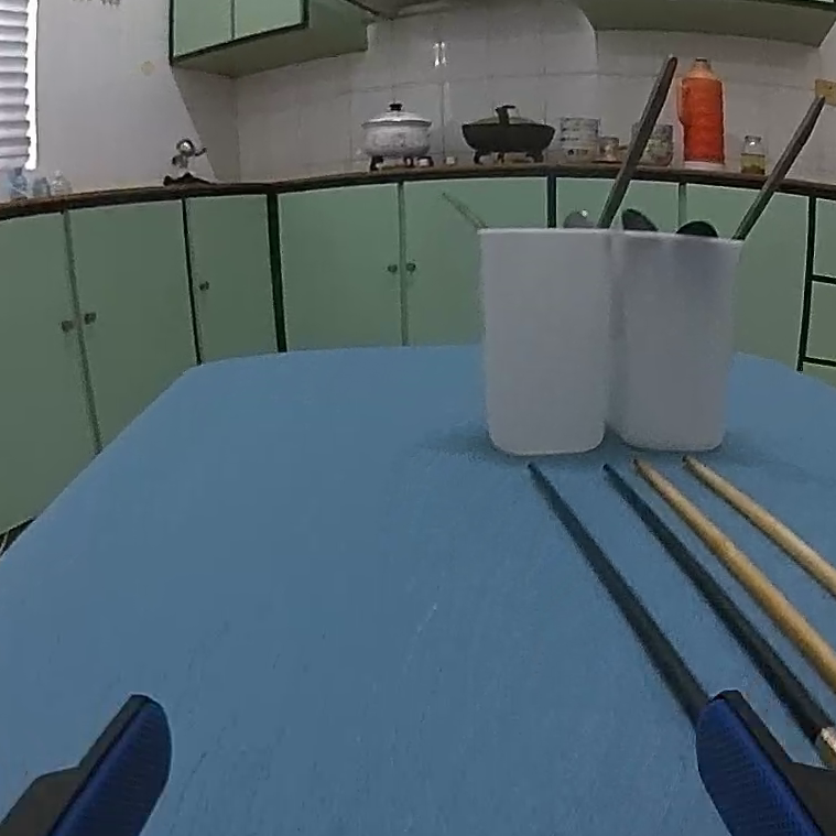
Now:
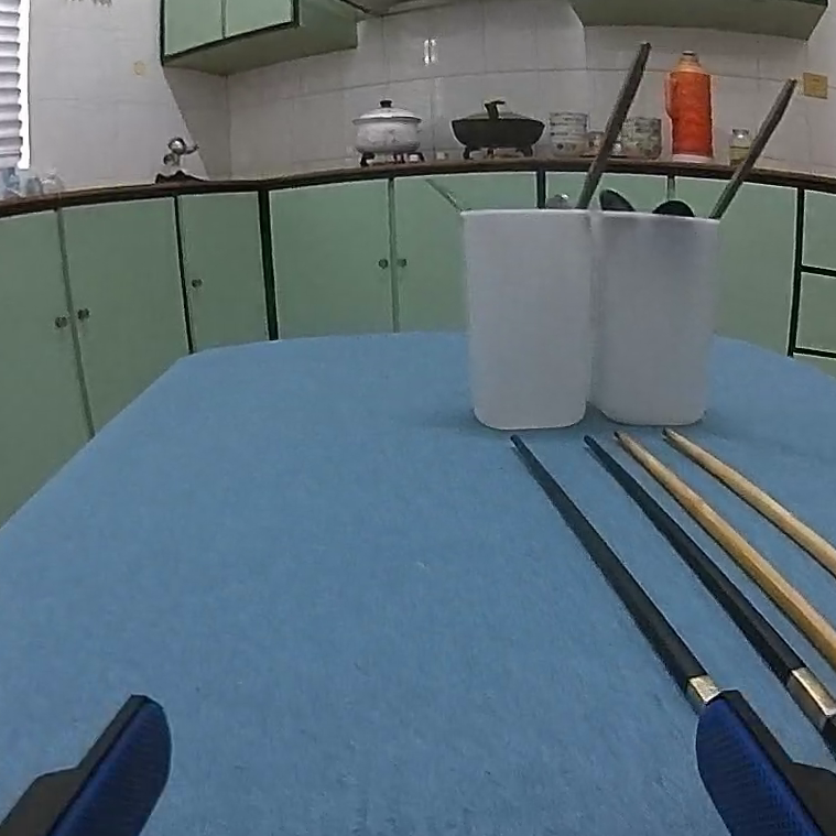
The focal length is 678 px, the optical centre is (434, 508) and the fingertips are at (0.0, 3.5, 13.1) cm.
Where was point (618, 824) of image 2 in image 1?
out of view
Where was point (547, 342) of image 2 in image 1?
[566, 365]
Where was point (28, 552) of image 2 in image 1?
[34, 563]
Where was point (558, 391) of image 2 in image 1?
[576, 416]
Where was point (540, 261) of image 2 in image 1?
[559, 282]
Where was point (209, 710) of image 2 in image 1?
[216, 755]
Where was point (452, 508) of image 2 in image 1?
[467, 542]
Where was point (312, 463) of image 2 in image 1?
[322, 488]
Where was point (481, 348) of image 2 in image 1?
[497, 371]
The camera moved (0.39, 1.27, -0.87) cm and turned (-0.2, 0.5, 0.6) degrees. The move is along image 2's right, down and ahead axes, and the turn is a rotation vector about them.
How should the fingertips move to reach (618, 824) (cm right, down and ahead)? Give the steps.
Same point in image 1: out of view, so can't triangulate
Depth by eye: about 13.5 cm
Right of the camera: about 4.1 cm
Down from the camera: about 7.0 cm
Offset = (right, down, depth) - fingertips = (4.1, 7.0, 13.5) - (0.0, 3.5, 13.1) = (4.1, 3.5, 0.4) cm
Between the fingers? no
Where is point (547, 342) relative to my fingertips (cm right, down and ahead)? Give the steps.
Same point in image 1: (566, 365)
Lens distortion: too large to triangulate
Depth by eye: about 35.5 cm
Right of the camera: about 6.2 cm
Down from the camera: about -9.0 cm
Offset = (right, down, depth) - fingertips = (6.2, -9.0, 35.5) - (0.0, 3.5, 13.1) = (6.2, -12.5, 22.4) cm
Between the fingers? no
